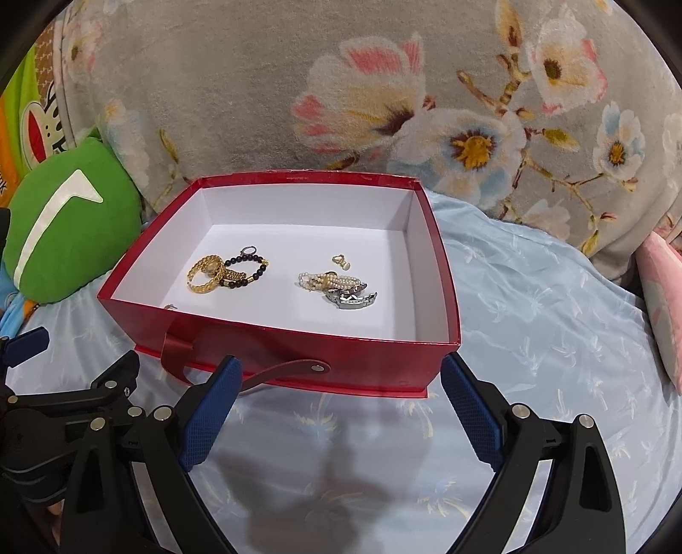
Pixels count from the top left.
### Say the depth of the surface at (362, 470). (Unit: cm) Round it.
That's 17 cm.

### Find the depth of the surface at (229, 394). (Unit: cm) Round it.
Depth: 9 cm.

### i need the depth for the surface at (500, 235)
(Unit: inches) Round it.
About 14 in.

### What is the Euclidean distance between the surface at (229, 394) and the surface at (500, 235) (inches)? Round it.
Looks like 16 in.

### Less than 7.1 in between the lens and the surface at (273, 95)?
no

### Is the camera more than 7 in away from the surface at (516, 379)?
yes

